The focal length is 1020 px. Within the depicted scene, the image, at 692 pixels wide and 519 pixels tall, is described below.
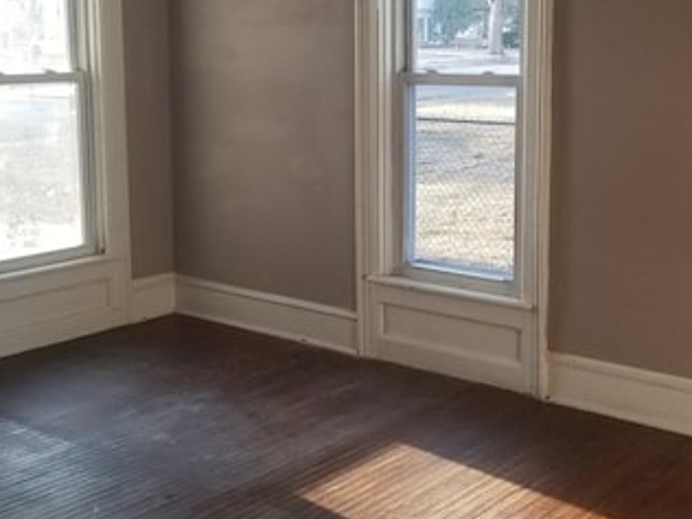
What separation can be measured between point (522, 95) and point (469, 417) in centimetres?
126

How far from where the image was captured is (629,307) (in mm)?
3796

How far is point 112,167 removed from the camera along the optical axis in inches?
198

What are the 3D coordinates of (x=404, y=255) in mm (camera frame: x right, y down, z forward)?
(262, -22, 4576)

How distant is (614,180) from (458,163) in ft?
2.50

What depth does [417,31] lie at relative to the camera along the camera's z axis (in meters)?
4.32

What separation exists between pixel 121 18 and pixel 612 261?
2.65 meters

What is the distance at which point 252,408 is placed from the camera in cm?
407

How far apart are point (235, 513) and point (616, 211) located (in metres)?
1.74

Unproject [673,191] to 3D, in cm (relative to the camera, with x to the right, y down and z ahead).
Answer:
(117, -24, 360)

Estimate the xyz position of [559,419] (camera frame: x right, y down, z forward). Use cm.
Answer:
(80, 60, 387)

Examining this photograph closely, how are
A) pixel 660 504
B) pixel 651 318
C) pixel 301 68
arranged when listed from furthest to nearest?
pixel 301 68 > pixel 651 318 > pixel 660 504

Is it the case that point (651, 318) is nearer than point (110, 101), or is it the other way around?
point (651, 318)

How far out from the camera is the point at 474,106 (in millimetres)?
4173

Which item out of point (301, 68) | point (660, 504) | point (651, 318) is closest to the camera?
point (660, 504)

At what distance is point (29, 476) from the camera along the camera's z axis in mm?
3475

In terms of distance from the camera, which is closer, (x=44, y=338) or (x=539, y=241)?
(x=539, y=241)

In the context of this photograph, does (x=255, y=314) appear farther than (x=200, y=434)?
Yes

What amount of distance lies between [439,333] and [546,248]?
0.69m

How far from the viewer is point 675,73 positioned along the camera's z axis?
3514 millimetres

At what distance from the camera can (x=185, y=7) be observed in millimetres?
5089

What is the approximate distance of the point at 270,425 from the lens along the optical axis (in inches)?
153

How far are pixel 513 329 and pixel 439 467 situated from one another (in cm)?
84
